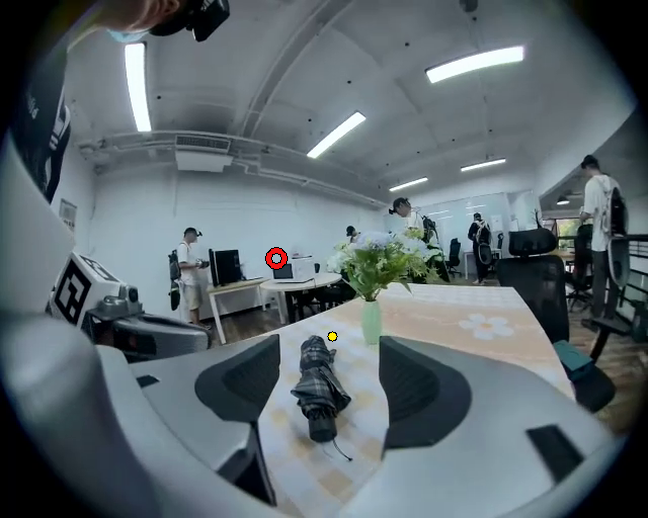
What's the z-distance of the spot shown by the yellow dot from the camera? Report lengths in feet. 1.7 ft
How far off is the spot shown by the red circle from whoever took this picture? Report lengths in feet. 12.2 ft
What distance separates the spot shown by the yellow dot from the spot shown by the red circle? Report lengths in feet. 11.4 ft
